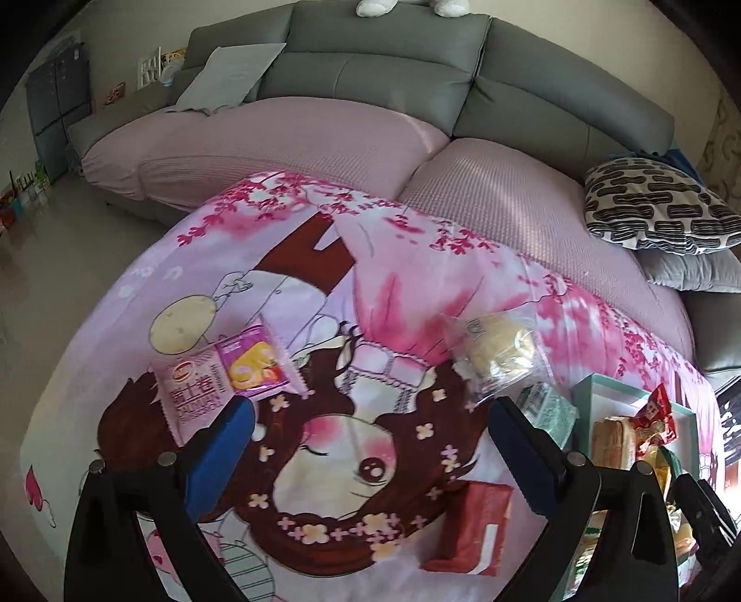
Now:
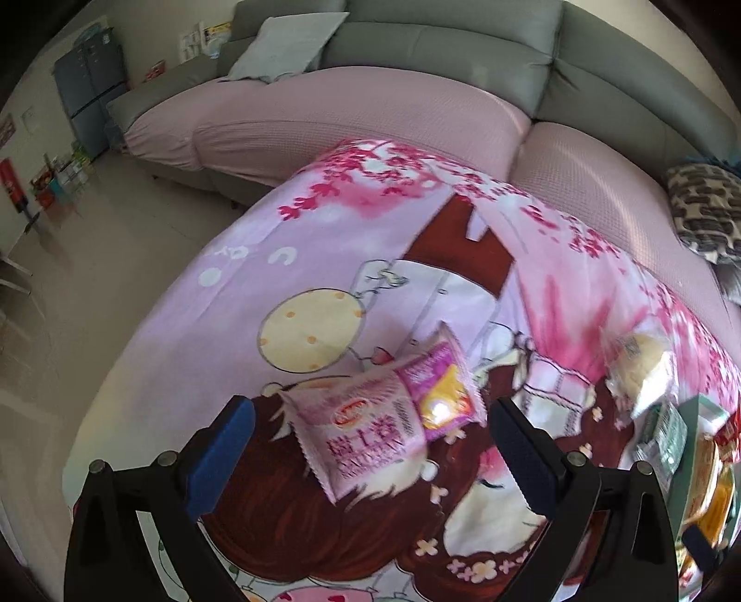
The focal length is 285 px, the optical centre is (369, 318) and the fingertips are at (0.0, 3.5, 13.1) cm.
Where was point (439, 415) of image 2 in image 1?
[245, 378]
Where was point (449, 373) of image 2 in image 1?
[257, 348]
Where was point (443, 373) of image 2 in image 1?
[250, 347]
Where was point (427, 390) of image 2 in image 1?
[235, 359]
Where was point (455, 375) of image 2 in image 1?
[263, 350]
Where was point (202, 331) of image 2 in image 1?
[116, 331]
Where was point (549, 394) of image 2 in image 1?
[376, 374]
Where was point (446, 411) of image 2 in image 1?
[252, 376]
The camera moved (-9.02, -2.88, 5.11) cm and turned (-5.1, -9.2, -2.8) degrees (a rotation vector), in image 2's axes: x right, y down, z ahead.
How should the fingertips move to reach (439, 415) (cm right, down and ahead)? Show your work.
In image 1: (245, 378)
Lens distortion: too large to triangulate
Estimated depth ≈ 13.6 cm
Right of the camera ≈ 3.6 cm
Down from the camera ≈ 4.9 cm
Offset = (right, down, depth) − fingertips = (3.6, 4.9, 13.6) − (0.0, 3.5, 13.1) = (3.6, 1.4, 0.5) cm
Is that point where the fingertips would close? maybe
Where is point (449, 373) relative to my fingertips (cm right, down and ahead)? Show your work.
In image 1: (257, 348)
Lens distortion: too large to triangulate
Estimated depth ≈ 14.5 cm
Right of the camera ≈ 4.3 cm
Down from the camera ≈ 2.9 cm
Offset = (right, down, depth) − fingertips = (4.3, 2.9, 14.5) − (0.0, 3.5, 13.1) = (4.3, -0.6, 1.4) cm
Is that point where the fingertips would close? no
